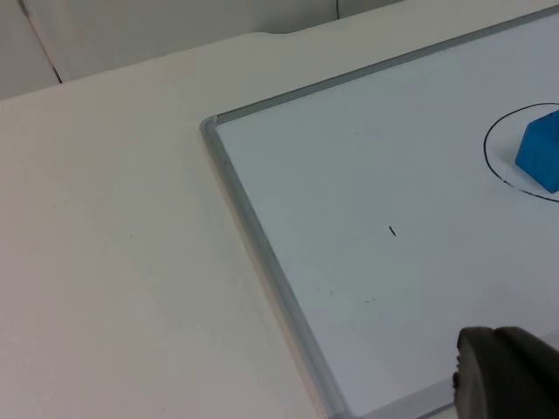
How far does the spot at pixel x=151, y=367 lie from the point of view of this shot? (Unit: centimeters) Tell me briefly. Roughly 42.2 centimeters from the viewpoint.
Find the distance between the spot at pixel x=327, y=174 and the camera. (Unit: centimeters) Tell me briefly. Somewhere near 54.0 centimeters.
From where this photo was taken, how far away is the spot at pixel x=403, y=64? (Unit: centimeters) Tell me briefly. That's 65.0 centimeters.
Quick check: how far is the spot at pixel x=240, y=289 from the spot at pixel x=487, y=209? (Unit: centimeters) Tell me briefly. It's about 23.4 centimeters.
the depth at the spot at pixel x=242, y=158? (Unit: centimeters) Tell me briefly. About 57.0 centimeters.
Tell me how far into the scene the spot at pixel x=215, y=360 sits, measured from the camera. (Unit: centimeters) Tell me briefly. 42.0 centimeters, roughly.
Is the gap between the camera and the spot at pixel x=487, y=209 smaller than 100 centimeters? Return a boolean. true
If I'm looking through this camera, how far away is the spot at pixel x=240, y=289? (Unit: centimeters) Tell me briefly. Its depth is about 46.1 centimeters.
